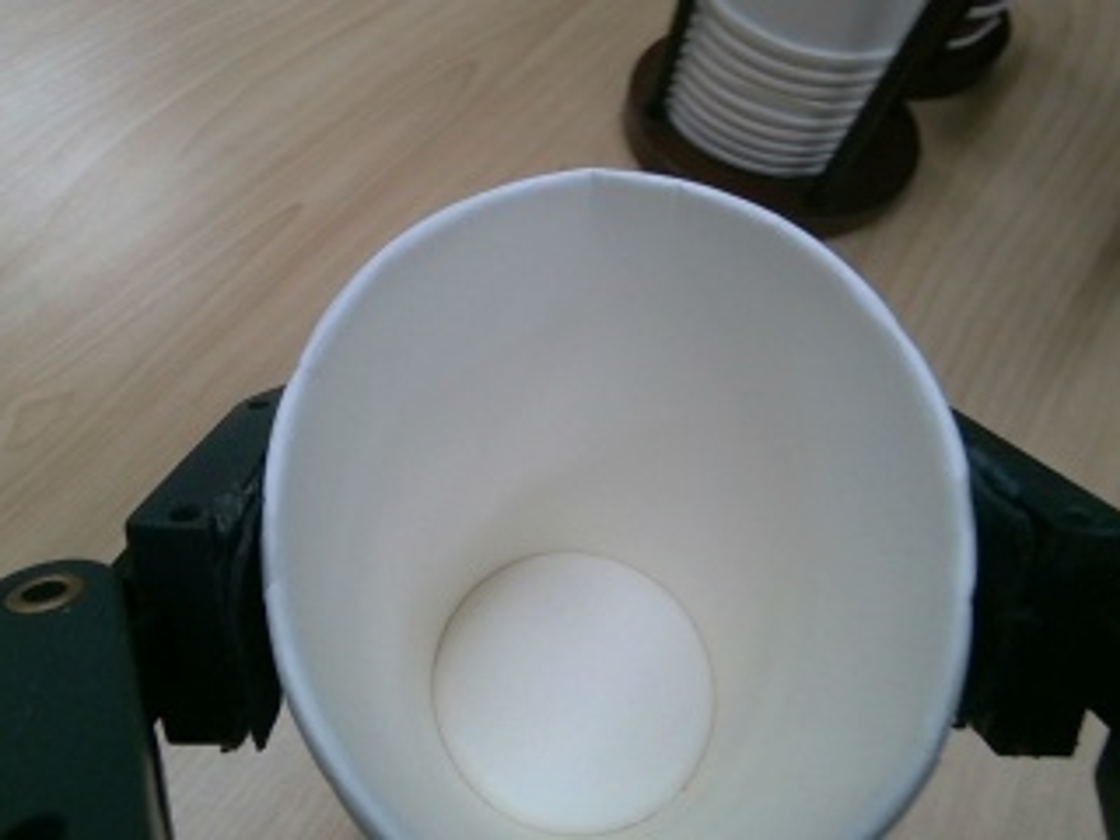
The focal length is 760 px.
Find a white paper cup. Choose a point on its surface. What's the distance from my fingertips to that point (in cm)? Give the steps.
Where the fingertips would meet: at (576, 463), depth ≈ 11.2 cm
White paper cup: at (614, 393), depth ≈ 10.1 cm
Forward = object depth - fingertip depth = 10.1 - 11.2 = -1.1 cm
Right of the fingertips ≈ 0.4 cm
Down from the fingertips ≈ -1.0 cm
Total distance = √(forward² + right² + down²) = √((-1.1)² + 0.4² + (-1.0)²) = 1.5 cm
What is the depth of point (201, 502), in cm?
7.0
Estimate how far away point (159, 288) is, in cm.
22.9
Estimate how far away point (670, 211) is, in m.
0.085
